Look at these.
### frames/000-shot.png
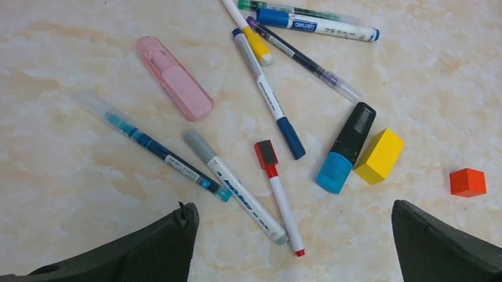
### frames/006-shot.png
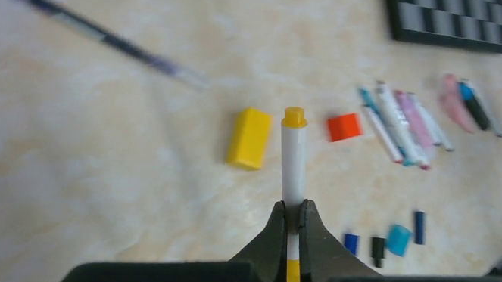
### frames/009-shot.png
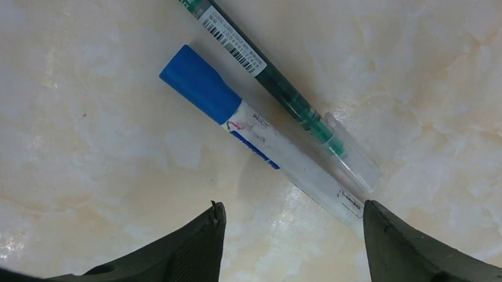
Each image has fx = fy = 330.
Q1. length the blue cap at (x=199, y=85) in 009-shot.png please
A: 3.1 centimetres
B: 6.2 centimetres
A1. A

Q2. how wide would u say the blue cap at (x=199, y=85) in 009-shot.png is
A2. 1.6 centimetres

